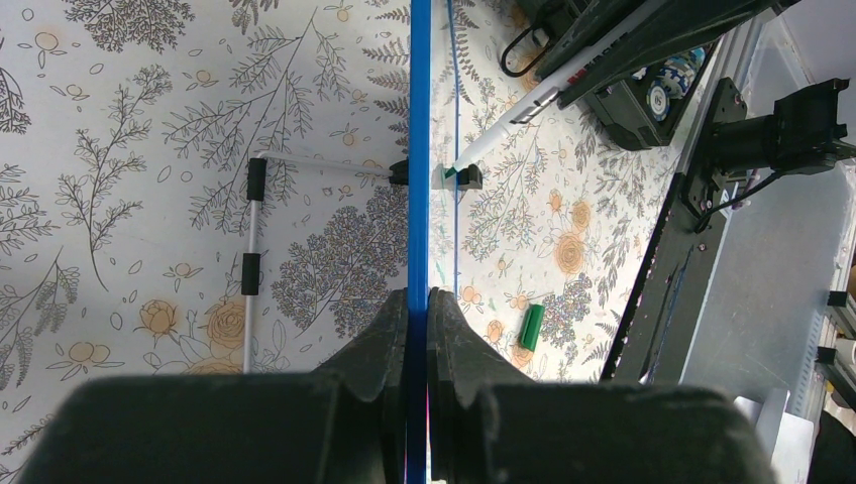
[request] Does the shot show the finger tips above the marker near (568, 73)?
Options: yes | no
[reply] no
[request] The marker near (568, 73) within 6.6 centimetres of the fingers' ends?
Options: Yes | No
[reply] No
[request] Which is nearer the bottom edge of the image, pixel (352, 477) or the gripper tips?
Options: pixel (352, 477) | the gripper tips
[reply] pixel (352, 477)
